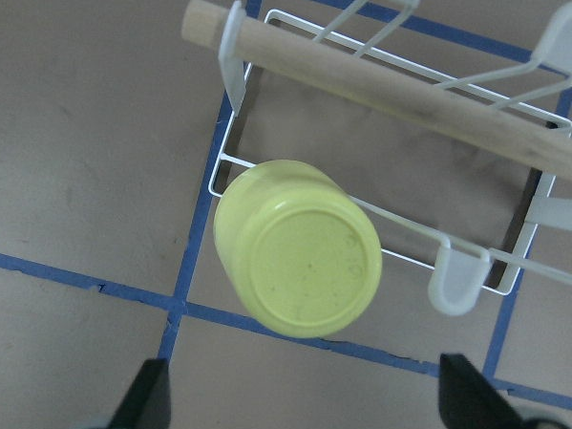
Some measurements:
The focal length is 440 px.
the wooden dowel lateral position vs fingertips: Left by 0.011 m.
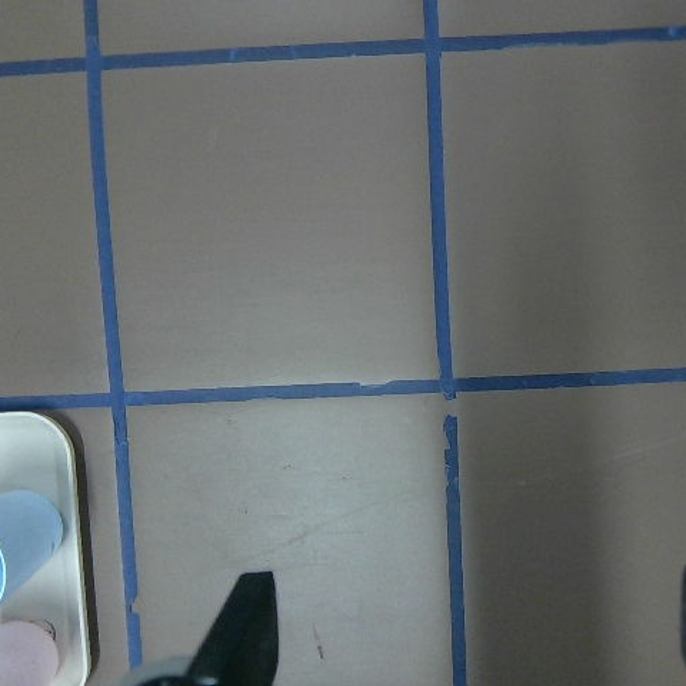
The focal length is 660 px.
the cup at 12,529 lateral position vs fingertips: Left by 0.279 m.
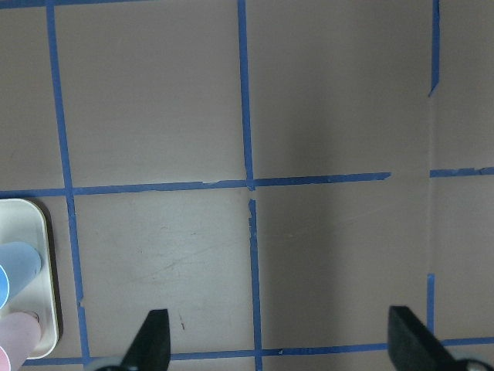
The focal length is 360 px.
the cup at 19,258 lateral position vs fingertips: Left by 0.294 m.
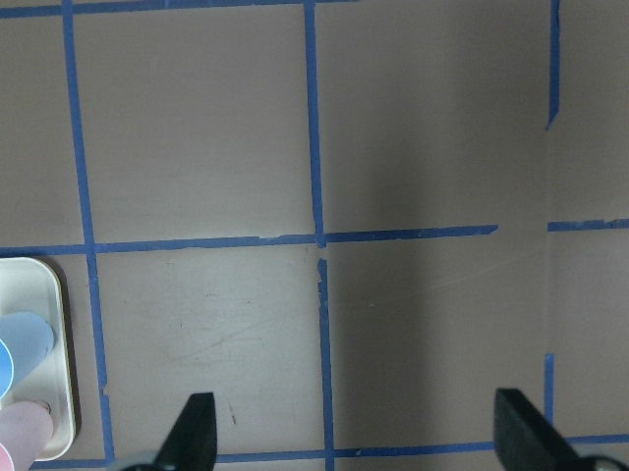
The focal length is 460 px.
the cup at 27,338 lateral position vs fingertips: Left by 0.290 m.
